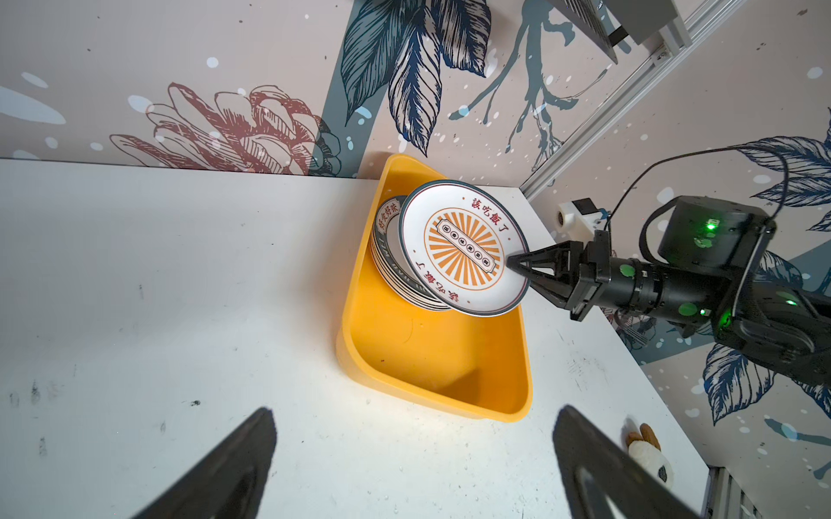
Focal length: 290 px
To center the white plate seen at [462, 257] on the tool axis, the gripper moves 6.5 centimeters to the right and 8.0 centimeters down.
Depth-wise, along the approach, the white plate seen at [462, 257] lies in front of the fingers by 26.3 centimeters.
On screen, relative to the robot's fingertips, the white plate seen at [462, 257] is higher.
